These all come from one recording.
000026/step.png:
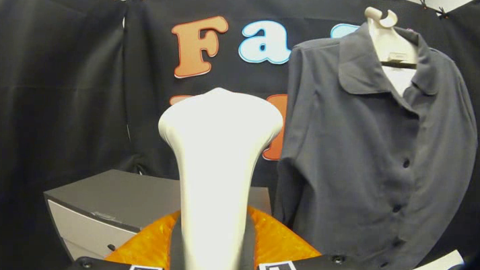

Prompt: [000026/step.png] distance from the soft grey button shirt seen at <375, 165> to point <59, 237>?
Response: ~808 mm

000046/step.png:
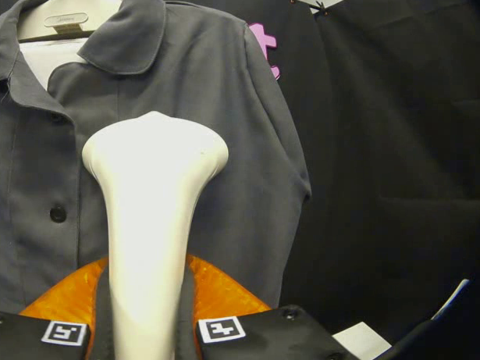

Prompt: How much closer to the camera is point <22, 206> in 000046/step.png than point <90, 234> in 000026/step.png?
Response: 215 mm

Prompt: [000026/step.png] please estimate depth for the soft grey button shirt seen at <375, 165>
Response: ~329 mm

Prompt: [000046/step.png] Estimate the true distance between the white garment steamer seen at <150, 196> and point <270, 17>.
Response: ~1168 mm

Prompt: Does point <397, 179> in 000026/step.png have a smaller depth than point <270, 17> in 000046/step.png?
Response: yes

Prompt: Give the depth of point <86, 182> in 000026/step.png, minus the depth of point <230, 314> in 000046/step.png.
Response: 447 mm

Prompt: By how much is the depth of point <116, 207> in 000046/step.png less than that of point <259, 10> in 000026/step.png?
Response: 826 mm

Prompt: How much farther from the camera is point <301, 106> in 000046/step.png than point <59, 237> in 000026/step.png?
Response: 571 mm

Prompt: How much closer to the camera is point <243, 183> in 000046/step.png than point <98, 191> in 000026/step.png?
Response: 263 mm

